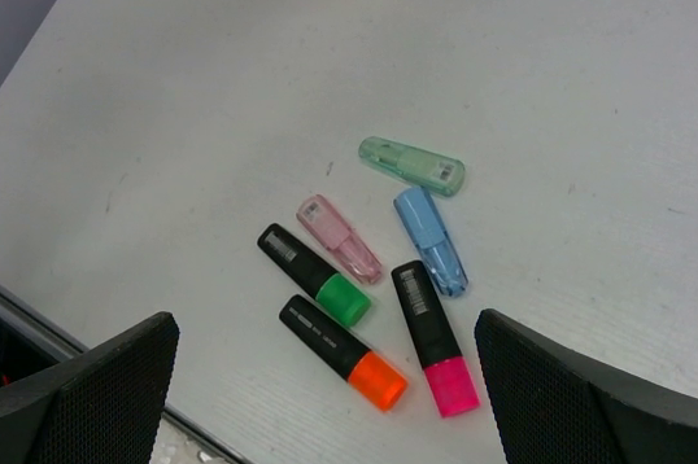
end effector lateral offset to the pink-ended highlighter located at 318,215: left: 0.8cm
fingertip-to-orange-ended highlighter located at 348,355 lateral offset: right: 1.3cm
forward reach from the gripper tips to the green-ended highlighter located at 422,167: 20.4cm
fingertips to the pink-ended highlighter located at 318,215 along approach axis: 18.8cm
